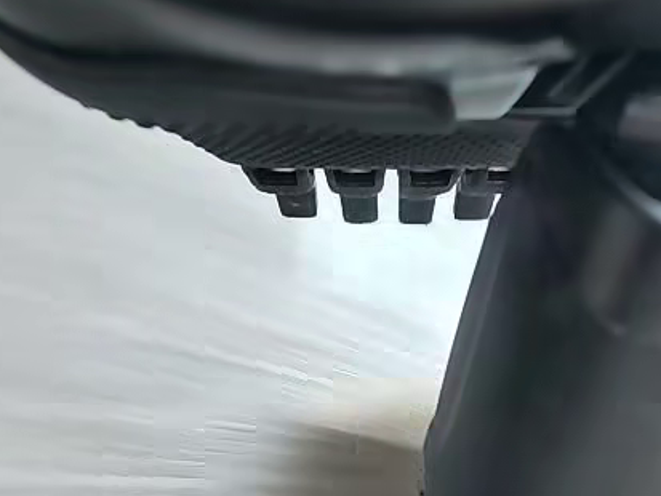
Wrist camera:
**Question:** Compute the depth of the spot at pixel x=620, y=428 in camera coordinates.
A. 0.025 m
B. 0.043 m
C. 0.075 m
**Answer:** B

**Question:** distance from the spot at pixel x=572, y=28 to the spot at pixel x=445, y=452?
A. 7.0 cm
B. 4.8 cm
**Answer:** B

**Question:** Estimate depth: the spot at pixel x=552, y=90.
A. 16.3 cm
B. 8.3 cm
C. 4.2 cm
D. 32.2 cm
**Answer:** C

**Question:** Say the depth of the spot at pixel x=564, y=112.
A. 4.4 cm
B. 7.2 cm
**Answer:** A

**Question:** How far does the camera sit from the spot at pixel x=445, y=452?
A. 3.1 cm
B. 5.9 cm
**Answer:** B

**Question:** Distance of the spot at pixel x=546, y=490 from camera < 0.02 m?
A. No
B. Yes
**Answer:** A

